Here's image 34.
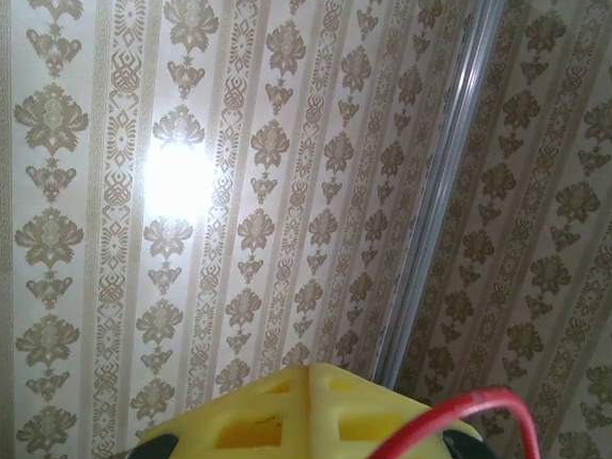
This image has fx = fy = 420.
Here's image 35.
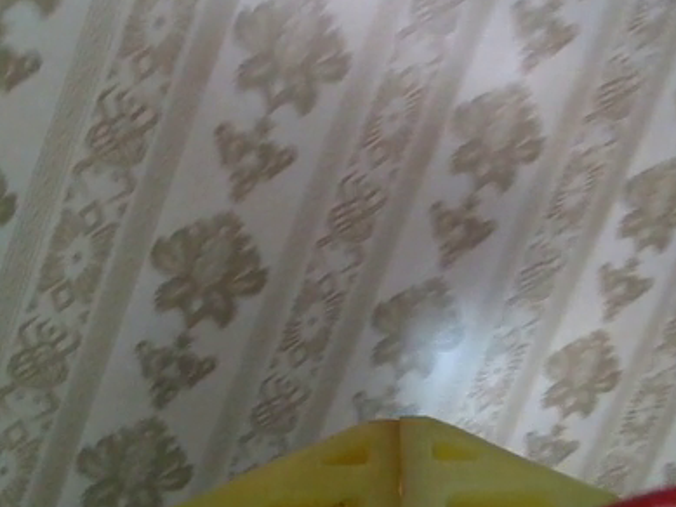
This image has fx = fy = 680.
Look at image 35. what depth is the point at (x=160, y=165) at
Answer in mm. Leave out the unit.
379
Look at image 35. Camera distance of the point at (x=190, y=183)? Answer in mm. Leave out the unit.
386
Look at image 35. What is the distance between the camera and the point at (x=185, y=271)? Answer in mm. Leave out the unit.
401
